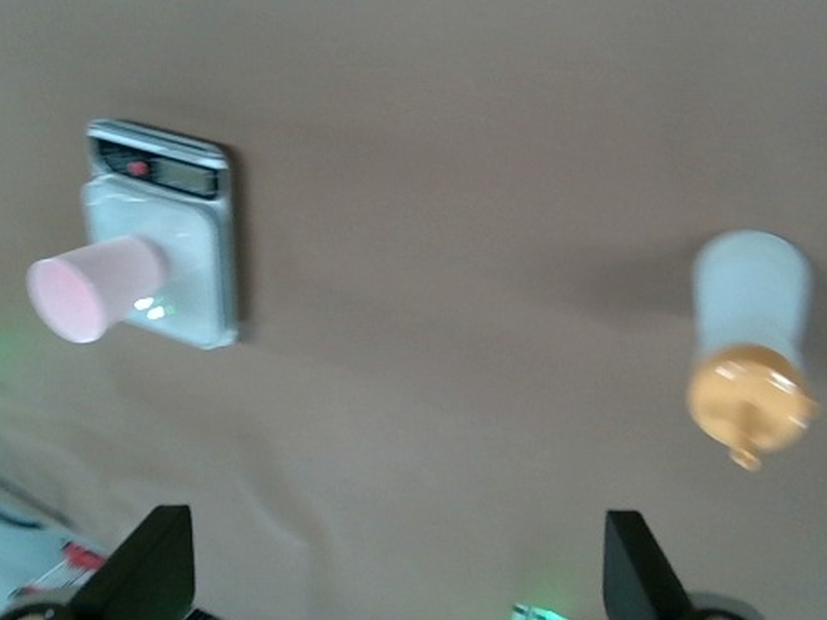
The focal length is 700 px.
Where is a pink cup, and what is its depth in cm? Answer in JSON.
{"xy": [86, 289], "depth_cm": 55.6}
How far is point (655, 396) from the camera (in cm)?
54.6
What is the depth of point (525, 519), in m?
0.65
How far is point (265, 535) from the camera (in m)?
0.82
